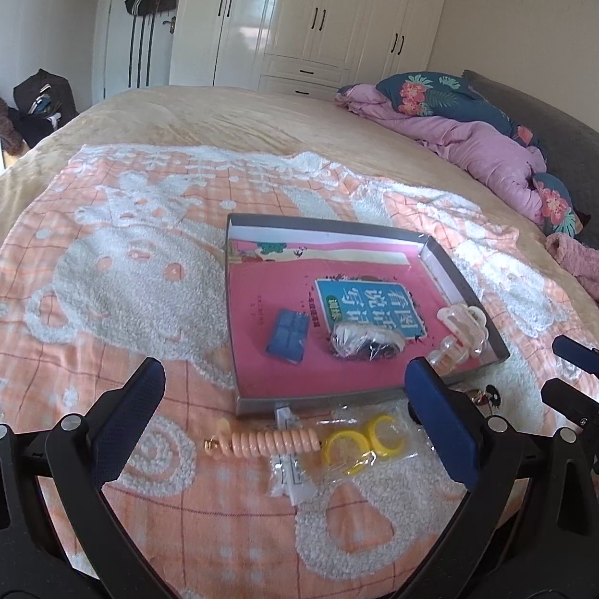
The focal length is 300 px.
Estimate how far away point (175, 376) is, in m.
0.220
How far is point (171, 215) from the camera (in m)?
0.370
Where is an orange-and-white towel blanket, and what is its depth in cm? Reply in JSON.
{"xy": [116, 273], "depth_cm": 28.6}
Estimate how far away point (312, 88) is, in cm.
225.8
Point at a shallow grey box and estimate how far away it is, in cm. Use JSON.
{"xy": [322, 400], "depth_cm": 19.9}
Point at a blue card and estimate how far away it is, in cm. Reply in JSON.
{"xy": [287, 341], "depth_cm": 24.0}
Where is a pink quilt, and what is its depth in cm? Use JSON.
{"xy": [476, 143], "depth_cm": 94.8}
